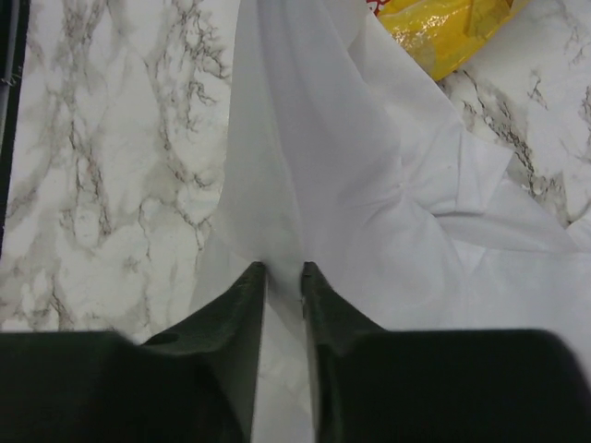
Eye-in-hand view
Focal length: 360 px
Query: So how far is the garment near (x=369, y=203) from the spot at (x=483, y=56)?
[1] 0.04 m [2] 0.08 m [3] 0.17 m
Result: 3
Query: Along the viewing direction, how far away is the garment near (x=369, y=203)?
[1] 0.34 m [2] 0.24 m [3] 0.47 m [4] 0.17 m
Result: 2
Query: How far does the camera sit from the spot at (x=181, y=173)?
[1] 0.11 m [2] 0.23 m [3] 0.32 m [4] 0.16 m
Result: 3
